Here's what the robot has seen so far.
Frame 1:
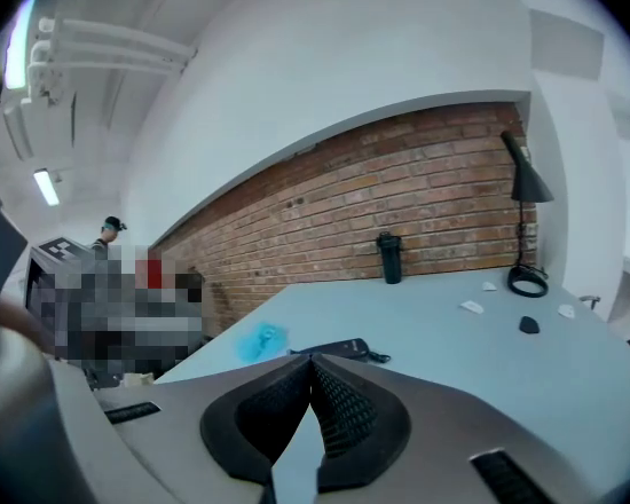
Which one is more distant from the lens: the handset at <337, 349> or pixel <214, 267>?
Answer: pixel <214, 267>
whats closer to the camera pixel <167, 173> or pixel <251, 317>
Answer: pixel <251, 317>
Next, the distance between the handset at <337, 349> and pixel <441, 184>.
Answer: about 0.680 m
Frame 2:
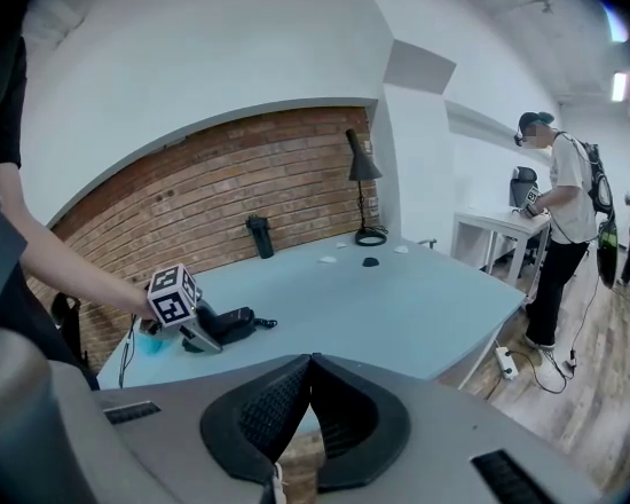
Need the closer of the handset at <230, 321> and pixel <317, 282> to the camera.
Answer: the handset at <230, 321>
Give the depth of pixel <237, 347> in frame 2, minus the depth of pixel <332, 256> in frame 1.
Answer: -0.516 m
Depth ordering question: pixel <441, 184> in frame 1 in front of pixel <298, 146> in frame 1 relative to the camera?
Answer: yes
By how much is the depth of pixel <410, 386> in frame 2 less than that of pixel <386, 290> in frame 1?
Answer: 0.567 m
